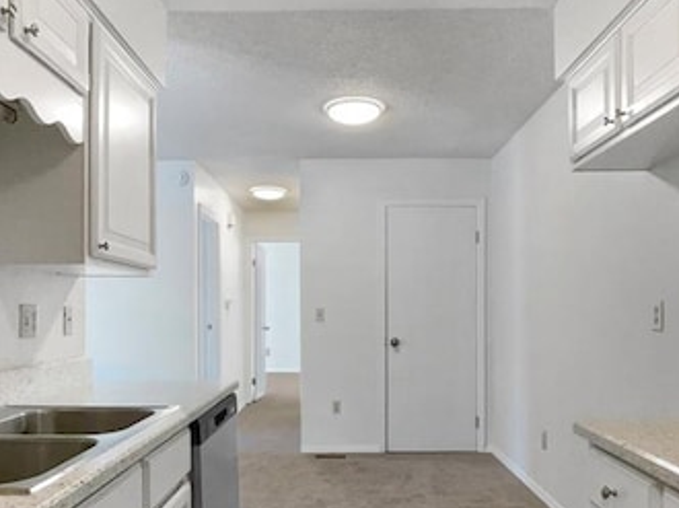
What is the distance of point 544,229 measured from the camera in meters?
3.85

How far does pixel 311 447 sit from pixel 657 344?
3.16 meters

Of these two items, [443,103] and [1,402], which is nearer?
[1,402]

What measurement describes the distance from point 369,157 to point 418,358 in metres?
1.68

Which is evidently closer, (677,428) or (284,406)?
(677,428)

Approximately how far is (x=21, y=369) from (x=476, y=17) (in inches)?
88.1

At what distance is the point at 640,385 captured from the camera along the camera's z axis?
8.52 ft

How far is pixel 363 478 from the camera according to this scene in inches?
168

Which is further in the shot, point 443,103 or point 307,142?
point 307,142

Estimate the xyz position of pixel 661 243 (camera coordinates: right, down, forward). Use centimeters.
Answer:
(126, -4, 249)

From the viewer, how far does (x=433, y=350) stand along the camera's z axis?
508 centimetres

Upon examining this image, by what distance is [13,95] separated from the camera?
1.51 meters

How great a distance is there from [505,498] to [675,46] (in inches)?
116

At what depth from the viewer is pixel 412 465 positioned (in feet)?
15.1

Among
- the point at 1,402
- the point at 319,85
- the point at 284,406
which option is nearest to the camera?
the point at 1,402

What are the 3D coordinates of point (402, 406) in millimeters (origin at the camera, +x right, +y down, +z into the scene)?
(507, 1249, 5049)

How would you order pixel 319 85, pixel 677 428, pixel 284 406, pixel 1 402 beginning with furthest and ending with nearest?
pixel 284 406, pixel 319 85, pixel 1 402, pixel 677 428

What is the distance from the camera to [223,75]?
10.8 ft

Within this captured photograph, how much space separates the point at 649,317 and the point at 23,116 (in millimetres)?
2423

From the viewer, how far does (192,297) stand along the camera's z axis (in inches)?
215

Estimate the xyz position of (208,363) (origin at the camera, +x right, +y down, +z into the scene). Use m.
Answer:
(-1.27, 1.07, 5.99)

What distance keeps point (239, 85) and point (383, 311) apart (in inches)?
92.2

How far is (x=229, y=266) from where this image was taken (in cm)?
705
